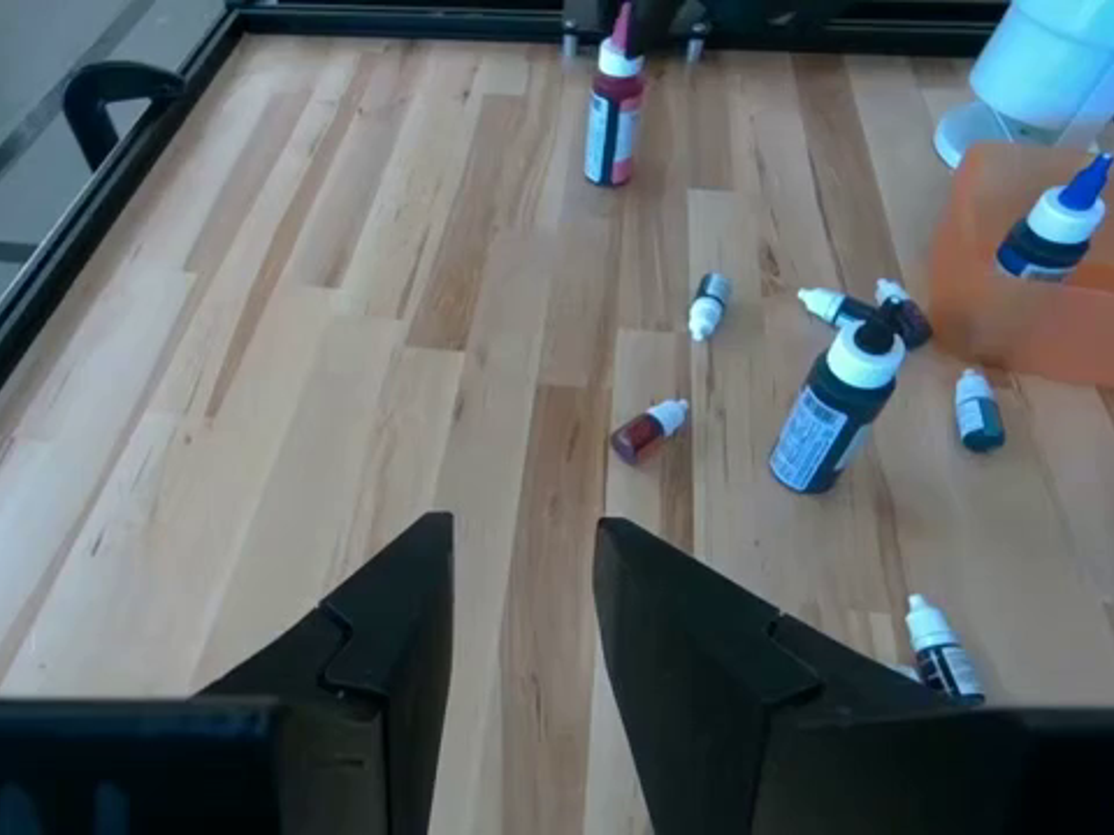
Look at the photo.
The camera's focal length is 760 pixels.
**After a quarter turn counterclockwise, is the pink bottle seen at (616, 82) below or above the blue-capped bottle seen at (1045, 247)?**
Below.

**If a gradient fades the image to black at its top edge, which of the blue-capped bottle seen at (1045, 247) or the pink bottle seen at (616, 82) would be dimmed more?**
The pink bottle.

